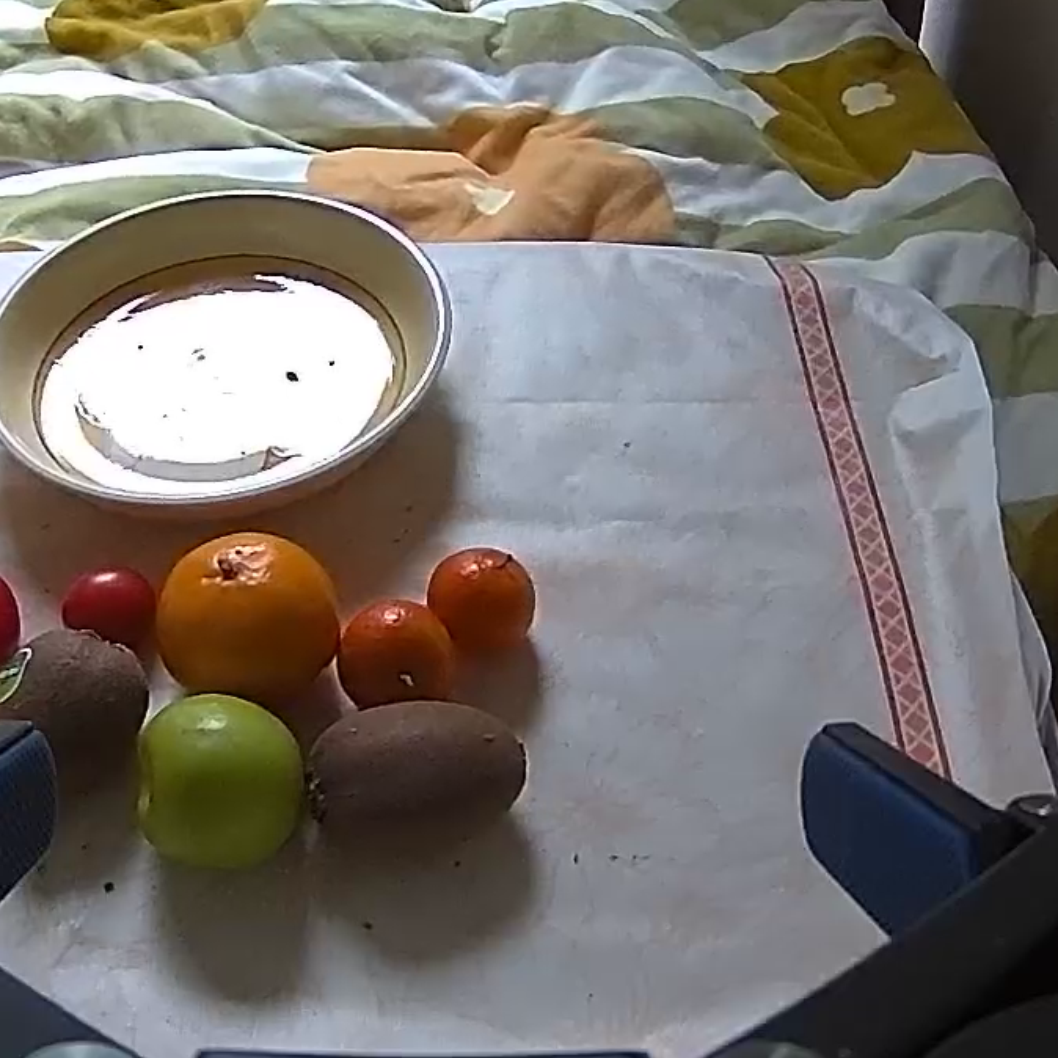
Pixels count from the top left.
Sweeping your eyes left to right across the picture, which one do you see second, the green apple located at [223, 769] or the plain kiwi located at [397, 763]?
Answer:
The plain kiwi
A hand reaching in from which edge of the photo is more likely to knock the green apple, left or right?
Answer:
Left
